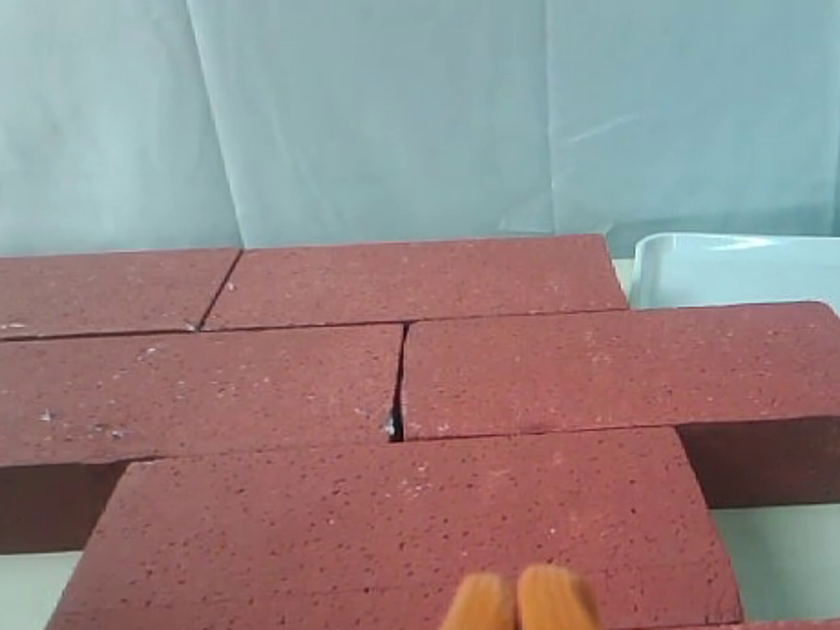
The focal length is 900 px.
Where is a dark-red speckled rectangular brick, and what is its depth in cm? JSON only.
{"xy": [335, 546], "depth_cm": 33.7}
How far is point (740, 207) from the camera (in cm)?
72.0
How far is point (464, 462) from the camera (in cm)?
38.0
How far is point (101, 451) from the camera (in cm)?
39.7
